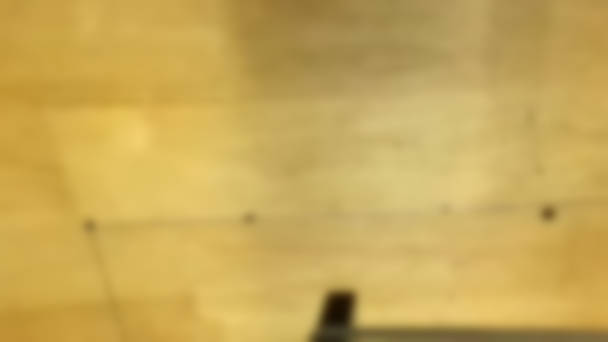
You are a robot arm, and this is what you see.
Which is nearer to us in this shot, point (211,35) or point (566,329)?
point (211,35)

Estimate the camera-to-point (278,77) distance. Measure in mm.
393 millimetres

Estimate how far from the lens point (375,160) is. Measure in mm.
408 millimetres

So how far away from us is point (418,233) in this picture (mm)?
426 millimetres

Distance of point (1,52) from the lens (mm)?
405 millimetres

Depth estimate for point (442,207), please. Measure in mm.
416 millimetres

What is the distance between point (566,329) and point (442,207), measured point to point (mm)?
140 millimetres

